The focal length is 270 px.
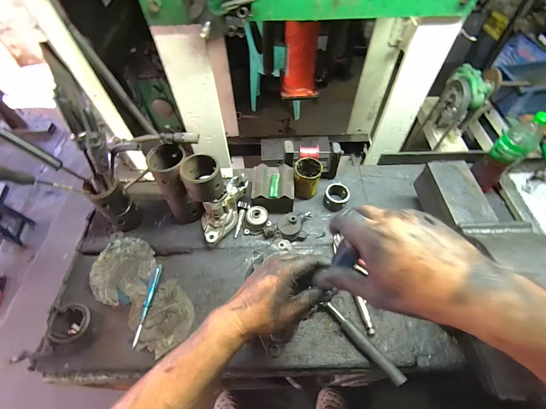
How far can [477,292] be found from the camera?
202 millimetres

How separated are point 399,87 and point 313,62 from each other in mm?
273

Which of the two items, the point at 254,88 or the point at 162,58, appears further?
the point at 254,88

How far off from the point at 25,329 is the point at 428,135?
230.1cm

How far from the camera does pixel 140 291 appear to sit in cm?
68.8

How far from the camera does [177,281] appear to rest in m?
0.709

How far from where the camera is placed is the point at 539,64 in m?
1.114

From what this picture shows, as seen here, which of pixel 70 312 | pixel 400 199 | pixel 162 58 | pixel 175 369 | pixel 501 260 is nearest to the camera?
pixel 175 369

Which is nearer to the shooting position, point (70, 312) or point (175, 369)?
point (175, 369)

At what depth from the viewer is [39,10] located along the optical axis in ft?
1.497

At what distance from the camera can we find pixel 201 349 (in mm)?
320

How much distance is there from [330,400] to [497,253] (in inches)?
43.43

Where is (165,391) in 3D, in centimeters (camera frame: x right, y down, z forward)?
(-12.0, 20.9, 29.9)

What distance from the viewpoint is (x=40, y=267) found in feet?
5.346

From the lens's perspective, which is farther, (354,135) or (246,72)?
(246,72)

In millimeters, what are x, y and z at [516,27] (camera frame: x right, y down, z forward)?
(1215, -886, 1341)

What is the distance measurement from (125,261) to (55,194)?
7.011ft

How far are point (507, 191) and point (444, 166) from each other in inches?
11.91

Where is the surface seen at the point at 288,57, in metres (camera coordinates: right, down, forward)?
(0.048, -0.461, 0.844)

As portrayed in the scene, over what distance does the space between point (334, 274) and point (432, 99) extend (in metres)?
1.217

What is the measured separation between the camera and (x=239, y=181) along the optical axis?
775mm

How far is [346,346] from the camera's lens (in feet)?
2.011

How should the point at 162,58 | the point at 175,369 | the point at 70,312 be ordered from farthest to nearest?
the point at 162,58, the point at 70,312, the point at 175,369
